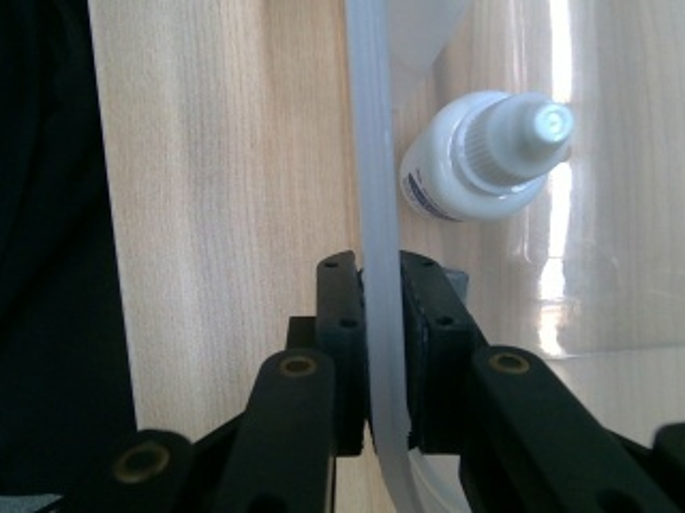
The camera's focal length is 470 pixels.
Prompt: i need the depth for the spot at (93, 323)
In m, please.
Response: 0.225 m

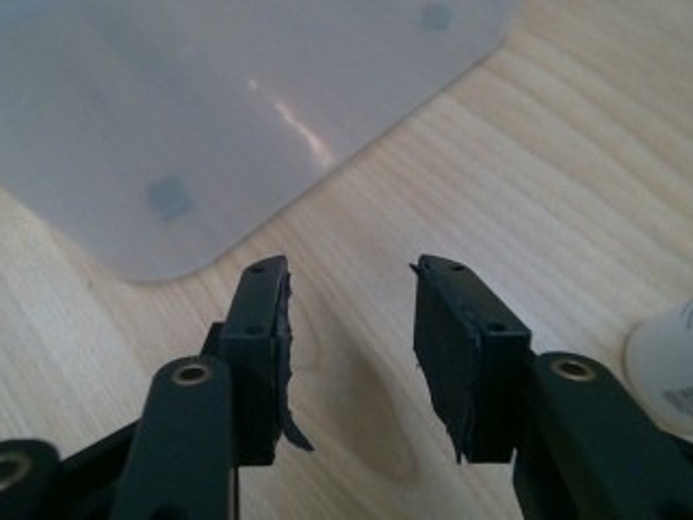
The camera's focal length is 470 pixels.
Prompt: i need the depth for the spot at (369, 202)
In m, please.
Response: 0.147 m

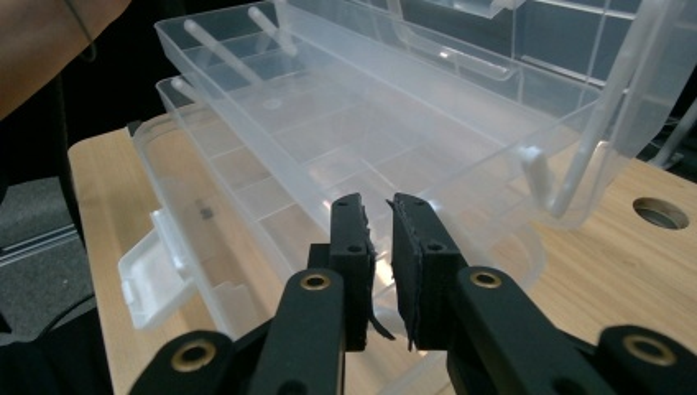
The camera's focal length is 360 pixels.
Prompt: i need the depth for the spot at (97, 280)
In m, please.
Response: 0.326 m

